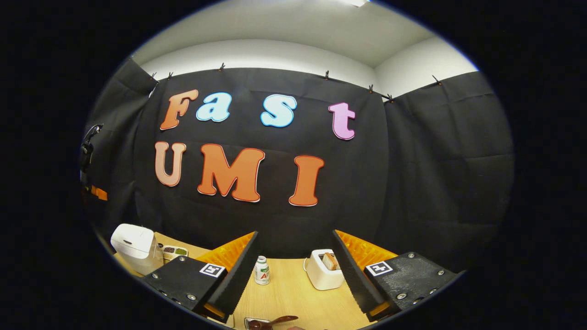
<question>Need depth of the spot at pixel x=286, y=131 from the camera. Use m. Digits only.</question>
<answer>0.775</answer>
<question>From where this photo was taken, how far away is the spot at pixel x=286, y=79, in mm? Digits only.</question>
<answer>800</answer>
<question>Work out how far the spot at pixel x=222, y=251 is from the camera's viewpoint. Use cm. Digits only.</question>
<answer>9.2</answer>
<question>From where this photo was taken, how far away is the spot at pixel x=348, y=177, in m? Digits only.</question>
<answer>0.816</answer>
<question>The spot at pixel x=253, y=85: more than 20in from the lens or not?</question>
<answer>Yes.</answer>
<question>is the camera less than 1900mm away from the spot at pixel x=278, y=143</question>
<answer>Yes.</answer>
